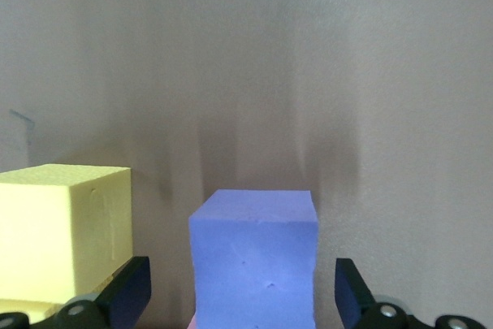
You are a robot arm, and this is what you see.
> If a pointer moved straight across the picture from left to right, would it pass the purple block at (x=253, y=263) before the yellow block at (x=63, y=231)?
No.
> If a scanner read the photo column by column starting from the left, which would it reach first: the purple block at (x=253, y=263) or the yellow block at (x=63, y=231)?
The yellow block.
